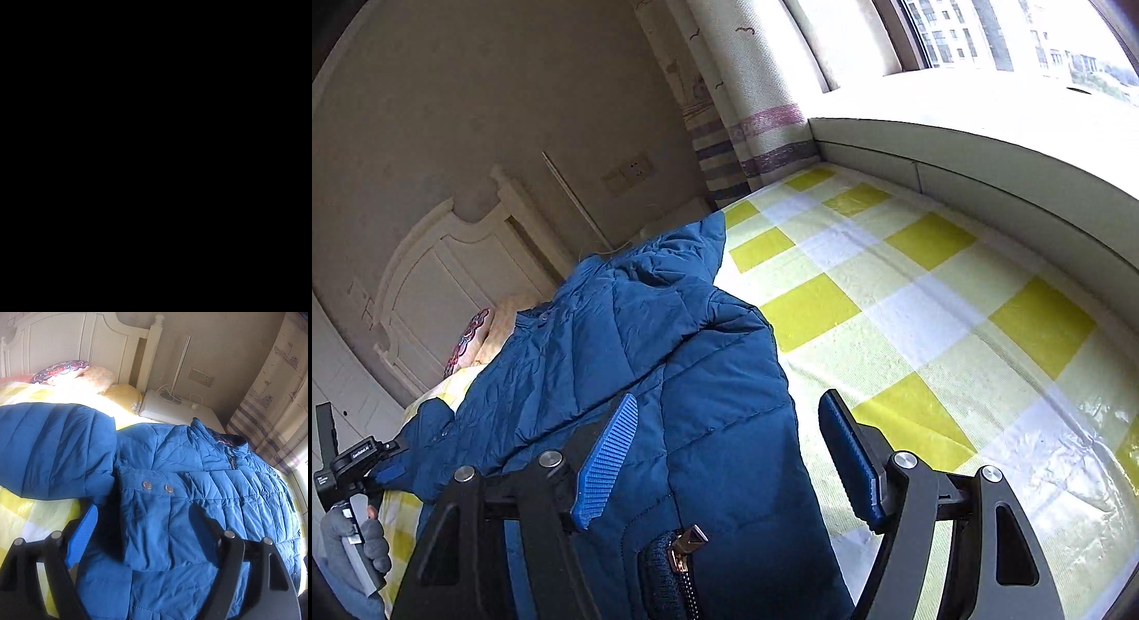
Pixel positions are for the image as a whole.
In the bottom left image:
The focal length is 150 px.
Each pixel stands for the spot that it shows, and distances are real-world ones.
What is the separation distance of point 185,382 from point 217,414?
374mm

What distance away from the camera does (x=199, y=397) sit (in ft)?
3.192

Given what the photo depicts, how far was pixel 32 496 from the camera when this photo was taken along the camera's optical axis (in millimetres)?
141

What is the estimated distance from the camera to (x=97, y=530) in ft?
0.494

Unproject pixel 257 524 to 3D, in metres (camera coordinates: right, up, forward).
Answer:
(0.173, -0.094, 0.182)

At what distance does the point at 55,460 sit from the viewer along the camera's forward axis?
0.166 metres

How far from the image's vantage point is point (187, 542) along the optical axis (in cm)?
14.4

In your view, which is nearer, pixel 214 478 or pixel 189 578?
pixel 189 578

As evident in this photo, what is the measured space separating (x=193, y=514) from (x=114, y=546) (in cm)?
10.1

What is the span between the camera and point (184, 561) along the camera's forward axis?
0.432 feet

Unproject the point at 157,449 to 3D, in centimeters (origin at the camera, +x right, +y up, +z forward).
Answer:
(0.6, 3.1, 27.6)

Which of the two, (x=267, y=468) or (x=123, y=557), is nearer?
(x=123, y=557)

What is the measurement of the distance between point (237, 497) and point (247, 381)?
107.0 centimetres

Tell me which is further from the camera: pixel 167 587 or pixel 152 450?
pixel 152 450

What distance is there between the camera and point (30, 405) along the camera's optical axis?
189 millimetres

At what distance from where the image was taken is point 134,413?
68.6cm

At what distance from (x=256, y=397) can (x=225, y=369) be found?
323 mm
